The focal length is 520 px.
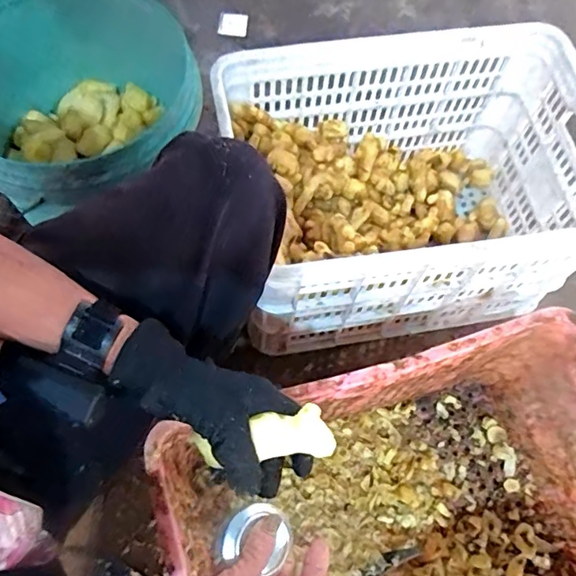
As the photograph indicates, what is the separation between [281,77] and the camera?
0.797 meters

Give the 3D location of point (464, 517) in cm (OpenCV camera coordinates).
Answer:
(26.3, 34.3, 73.7)

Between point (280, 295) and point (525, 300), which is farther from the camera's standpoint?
point (525, 300)

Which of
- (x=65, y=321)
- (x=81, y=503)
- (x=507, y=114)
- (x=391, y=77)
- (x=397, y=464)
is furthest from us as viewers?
(x=507, y=114)

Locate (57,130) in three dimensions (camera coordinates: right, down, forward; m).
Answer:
(-0.318, -0.212, 0.744)

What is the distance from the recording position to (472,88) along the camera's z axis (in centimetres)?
88.8

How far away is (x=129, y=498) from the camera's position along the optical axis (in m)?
0.745

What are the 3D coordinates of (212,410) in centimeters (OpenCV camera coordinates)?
(-5.9, 9.6, 39.2)

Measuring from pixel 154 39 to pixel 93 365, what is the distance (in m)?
0.558

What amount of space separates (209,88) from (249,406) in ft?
1.567

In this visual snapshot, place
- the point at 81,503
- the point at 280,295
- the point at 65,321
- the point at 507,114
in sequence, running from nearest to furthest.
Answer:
the point at 65,321 → the point at 81,503 → the point at 280,295 → the point at 507,114

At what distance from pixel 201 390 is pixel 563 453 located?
52.3 cm

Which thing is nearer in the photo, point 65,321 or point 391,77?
point 65,321

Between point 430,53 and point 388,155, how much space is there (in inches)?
6.50

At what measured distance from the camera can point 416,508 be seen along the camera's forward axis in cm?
71.9

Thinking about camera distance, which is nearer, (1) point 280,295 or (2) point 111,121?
(1) point 280,295

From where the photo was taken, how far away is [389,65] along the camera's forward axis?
32.30 inches

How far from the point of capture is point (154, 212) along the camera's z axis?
45.5 centimetres

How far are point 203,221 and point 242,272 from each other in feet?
0.250

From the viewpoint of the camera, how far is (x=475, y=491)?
75.6 centimetres

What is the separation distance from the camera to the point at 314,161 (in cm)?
85.1

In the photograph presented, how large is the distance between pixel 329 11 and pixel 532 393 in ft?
2.973

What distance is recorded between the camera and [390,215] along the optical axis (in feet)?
3.025
